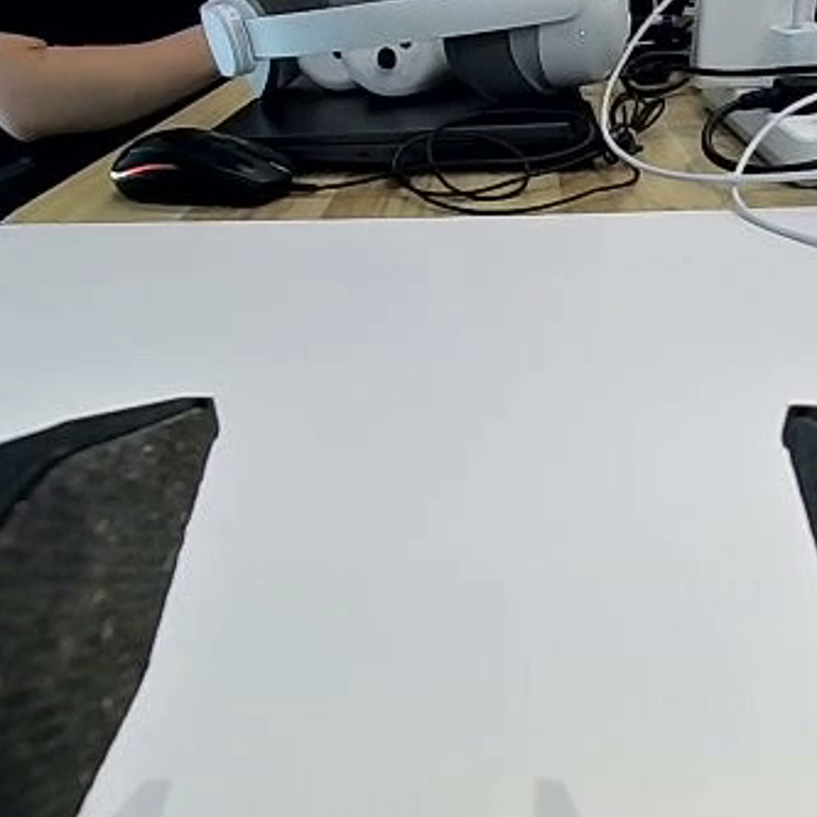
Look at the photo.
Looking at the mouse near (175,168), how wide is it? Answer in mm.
around 49mm

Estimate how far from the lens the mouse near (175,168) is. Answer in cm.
around 47.1cm

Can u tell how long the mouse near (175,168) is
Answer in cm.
around 11.7cm

